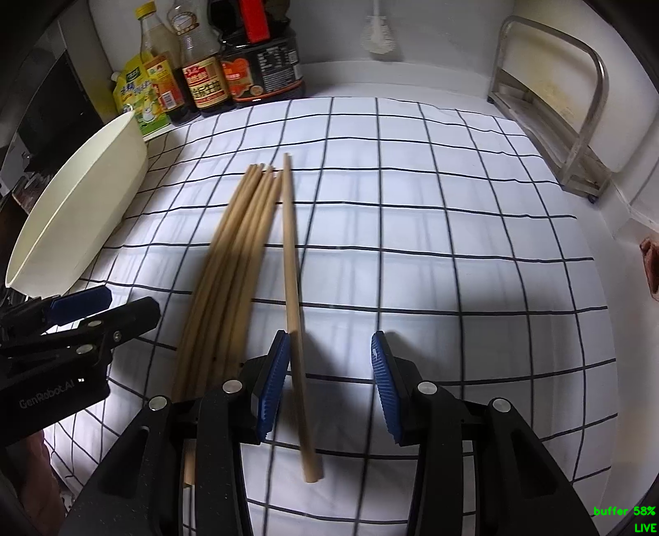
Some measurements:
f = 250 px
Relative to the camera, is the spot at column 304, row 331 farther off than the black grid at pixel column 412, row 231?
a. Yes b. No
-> b. No
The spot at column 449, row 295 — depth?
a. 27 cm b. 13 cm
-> b. 13 cm
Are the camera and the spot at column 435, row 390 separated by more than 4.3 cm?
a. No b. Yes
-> b. Yes
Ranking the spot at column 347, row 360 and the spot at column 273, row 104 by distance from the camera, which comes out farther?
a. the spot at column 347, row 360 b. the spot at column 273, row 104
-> b. the spot at column 273, row 104
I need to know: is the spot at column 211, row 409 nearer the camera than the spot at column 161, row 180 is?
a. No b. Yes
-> b. Yes
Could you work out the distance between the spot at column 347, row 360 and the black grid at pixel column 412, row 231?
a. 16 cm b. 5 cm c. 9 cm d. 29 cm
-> c. 9 cm
